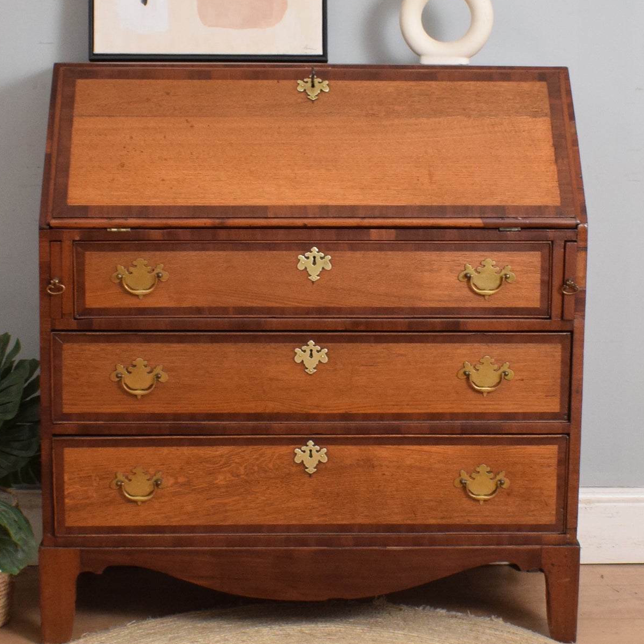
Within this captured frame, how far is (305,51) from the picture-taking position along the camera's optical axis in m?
2.20

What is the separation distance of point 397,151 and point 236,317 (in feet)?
1.70

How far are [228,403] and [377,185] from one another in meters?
0.58

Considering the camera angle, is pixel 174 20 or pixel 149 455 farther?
pixel 174 20

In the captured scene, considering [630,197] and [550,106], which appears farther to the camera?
[630,197]

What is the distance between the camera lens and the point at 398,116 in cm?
187

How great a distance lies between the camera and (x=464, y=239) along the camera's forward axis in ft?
5.78

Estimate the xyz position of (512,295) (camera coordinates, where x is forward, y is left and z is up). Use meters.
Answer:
(1.78, -0.41, 0.06)

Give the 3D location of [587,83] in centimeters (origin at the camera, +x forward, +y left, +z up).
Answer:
(230, -75, 67)

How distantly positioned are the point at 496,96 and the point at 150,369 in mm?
1002

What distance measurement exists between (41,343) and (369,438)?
2.44ft

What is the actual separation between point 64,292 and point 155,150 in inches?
14.7

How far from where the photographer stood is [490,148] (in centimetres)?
184

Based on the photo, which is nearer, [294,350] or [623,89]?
[294,350]

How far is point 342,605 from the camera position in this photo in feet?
6.68

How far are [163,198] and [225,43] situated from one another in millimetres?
644

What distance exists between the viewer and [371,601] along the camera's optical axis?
2056mm

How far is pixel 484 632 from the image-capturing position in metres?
1.91

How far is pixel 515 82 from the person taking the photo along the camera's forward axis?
1906 millimetres

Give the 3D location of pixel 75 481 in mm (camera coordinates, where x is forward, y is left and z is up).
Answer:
(1804, 545, -353)

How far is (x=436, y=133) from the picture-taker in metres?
1.86
